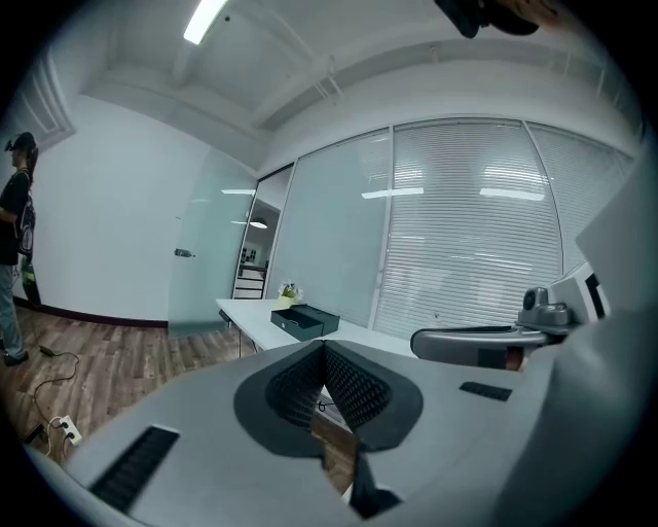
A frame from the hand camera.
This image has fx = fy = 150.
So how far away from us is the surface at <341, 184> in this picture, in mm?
1260 mm
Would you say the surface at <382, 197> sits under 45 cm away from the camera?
no
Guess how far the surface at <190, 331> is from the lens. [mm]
1590 mm
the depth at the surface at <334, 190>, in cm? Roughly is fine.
129 cm
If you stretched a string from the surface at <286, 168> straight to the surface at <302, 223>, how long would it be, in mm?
1111 mm
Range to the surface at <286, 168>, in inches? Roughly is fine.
76 in
